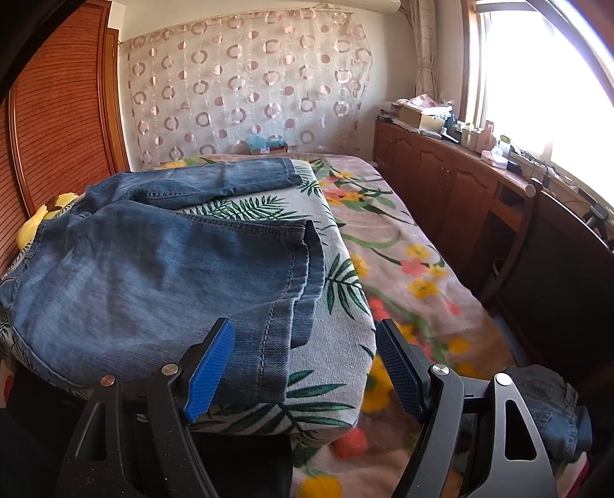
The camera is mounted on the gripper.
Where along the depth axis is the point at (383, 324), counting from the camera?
Approx. 0.1 m
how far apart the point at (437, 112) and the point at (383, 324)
Approx. 1.8 m
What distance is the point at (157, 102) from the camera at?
Approx. 1.5 m
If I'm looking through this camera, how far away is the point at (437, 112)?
Approx. 1.2 m
